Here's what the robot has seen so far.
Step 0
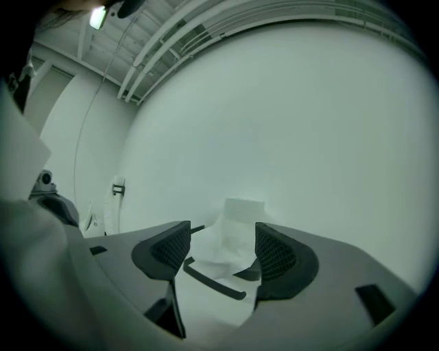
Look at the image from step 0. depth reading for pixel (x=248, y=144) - 26.4 cm.
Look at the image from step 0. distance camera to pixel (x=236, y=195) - 25.2 cm.
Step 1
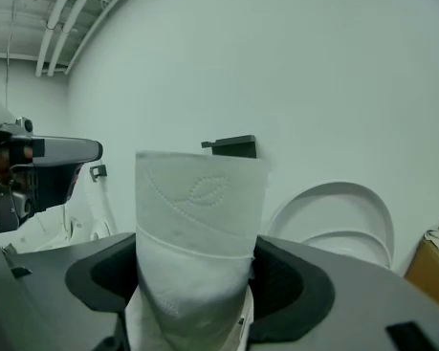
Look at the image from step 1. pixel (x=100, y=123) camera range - 87.1 cm.
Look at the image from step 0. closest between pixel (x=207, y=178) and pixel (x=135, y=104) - Pixel (x=207, y=178).
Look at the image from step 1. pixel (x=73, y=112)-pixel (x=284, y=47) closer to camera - Pixel (x=284, y=47).
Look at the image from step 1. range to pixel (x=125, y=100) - 72.2 cm.
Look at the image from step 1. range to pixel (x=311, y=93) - 40.6 cm.
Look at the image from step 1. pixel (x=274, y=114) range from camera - 46.8 cm.
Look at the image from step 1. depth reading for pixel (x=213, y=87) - 52.3 cm.
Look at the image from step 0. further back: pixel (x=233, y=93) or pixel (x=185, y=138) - Pixel (x=185, y=138).
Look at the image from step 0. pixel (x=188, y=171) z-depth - 35.6 cm.
